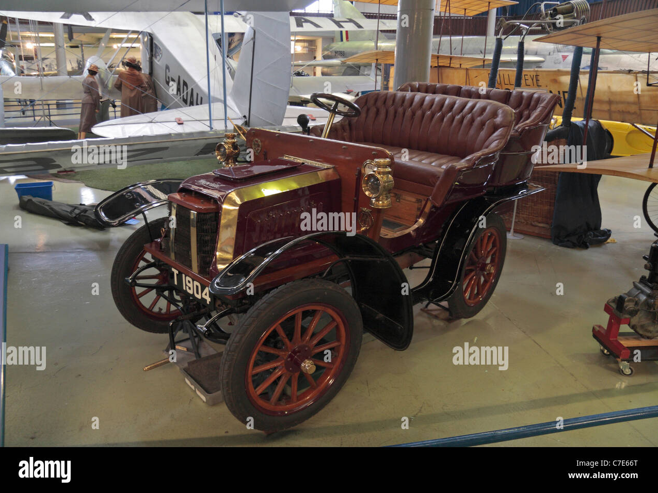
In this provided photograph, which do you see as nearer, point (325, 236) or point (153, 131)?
point (325, 236)

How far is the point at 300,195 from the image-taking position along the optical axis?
2594 mm

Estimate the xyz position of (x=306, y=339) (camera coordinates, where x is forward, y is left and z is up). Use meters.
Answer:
(2.36, 0.11, -0.46)

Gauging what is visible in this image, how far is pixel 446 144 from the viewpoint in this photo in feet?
13.3

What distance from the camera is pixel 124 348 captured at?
3115mm

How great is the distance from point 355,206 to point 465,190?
98 centimetres

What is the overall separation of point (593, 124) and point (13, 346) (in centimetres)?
610

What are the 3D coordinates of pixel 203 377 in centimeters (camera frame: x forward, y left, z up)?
(269, 72, -75)

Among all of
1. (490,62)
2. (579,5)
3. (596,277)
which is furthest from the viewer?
(490,62)

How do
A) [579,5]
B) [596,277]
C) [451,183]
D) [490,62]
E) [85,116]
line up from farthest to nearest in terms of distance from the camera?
[490,62] → [85,116] → [579,5] → [596,277] → [451,183]

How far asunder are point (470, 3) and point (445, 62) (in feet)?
4.45

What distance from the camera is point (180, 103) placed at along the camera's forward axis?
9.13m

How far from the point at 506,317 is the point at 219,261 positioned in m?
2.40

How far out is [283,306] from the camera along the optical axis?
7.06ft

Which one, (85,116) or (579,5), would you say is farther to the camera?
(85,116)

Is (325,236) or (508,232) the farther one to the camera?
(508,232)

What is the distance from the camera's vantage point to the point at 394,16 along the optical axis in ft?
88.6

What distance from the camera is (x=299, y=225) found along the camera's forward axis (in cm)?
262

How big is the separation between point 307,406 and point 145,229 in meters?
1.51

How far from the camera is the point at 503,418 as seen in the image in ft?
8.31

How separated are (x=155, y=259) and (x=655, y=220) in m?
6.41

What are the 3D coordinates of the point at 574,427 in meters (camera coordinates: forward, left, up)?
(1.69, -0.87, -0.65)

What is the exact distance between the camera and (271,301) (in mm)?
2140
